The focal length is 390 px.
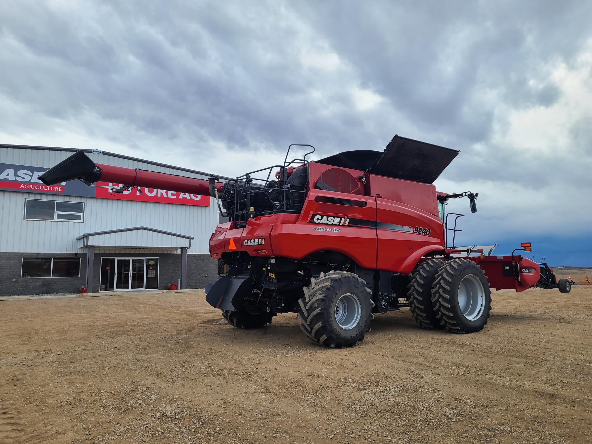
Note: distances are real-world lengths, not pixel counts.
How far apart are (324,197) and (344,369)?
293 centimetres

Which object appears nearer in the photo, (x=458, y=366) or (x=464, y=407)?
(x=464, y=407)

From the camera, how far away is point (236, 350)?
20.7ft

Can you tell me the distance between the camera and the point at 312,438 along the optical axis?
310 centimetres

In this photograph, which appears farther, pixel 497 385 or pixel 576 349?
pixel 576 349

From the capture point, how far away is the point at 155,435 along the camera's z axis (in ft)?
10.2

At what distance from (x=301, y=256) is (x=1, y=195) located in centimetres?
2097

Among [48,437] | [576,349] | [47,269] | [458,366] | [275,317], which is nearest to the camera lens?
[48,437]

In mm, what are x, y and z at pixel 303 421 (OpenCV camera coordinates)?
(66, 1752, 3414)

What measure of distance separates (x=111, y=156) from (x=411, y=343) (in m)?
21.7

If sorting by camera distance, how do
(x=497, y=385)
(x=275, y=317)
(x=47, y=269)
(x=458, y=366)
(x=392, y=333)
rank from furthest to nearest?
(x=47, y=269)
(x=275, y=317)
(x=392, y=333)
(x=458, y=366)
(x=497, y=385)

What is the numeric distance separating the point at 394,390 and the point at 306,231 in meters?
3.01

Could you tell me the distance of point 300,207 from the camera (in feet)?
22.6

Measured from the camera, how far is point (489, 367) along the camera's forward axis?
4.99 m

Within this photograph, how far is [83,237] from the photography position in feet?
70.1

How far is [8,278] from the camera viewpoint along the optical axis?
20.1 meters

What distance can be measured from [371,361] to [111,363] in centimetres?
366

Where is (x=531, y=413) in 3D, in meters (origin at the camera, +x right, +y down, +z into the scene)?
(2.12, 1.72, 3.49)

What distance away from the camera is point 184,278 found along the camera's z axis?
966 inches

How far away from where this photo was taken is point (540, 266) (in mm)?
10281

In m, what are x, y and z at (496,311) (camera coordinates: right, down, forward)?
(5.95, 2.65, 11.52)

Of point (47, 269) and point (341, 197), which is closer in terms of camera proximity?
point (341, 197)

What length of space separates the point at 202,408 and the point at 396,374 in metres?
2.35
